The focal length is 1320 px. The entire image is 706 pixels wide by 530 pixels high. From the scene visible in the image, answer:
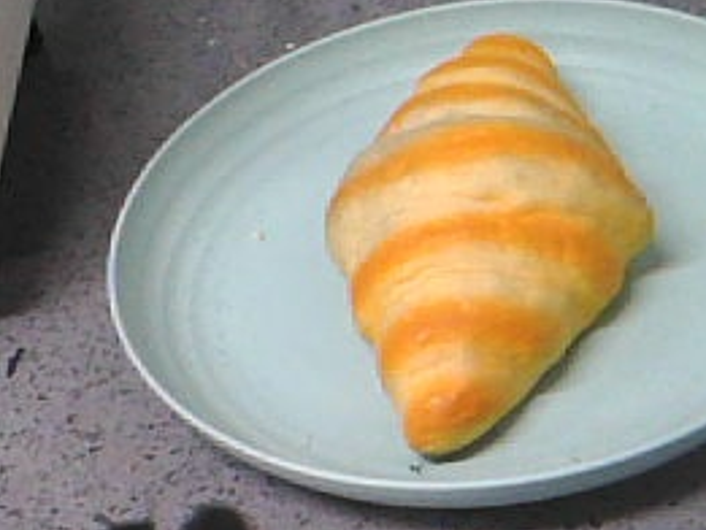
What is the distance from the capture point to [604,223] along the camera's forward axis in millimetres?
344

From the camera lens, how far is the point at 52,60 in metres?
0.53

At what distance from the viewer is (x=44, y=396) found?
0.38 metres

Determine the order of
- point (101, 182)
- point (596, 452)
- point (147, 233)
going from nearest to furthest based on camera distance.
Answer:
point (596, 452), point (147, 233), point (101, 182)

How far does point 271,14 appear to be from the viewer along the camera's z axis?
1.702 feet

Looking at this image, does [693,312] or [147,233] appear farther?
[147,233]

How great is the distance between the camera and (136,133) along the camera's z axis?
0.47 metres

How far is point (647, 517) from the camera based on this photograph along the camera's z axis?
314 mm

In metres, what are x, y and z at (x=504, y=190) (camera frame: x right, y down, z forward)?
(0.037, -0.019, 0.339)

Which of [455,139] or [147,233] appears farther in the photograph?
[147,233]

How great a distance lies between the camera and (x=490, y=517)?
32.1cm

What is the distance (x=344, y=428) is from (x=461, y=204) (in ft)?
0.21

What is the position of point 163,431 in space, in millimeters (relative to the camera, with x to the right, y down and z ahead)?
(-52, 46, 360)

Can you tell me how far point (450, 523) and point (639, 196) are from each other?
10.0cm

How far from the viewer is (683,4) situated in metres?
0.47

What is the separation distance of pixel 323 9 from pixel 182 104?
0.234 ft

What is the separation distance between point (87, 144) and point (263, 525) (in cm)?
19.6

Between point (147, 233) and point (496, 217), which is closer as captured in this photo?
point (496, 217)

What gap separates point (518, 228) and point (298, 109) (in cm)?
13.0

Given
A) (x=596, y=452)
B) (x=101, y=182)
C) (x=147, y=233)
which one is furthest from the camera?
(x=101, y=182)

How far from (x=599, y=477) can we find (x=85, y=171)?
23.4 centimetres

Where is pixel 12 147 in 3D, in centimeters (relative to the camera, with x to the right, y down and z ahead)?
(-12.7, -4.4, 48.5)

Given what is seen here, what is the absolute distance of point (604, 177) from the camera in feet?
1.14
